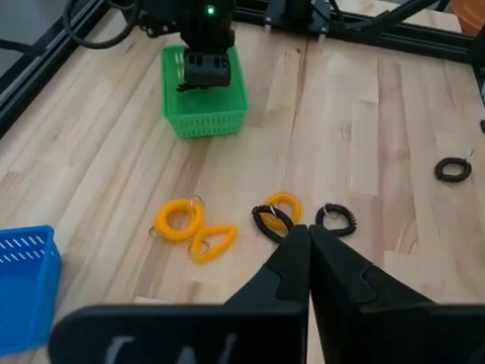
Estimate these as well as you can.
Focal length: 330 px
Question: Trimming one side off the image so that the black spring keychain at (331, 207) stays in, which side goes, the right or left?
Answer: left

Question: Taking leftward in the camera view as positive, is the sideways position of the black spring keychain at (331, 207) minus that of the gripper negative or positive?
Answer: negative

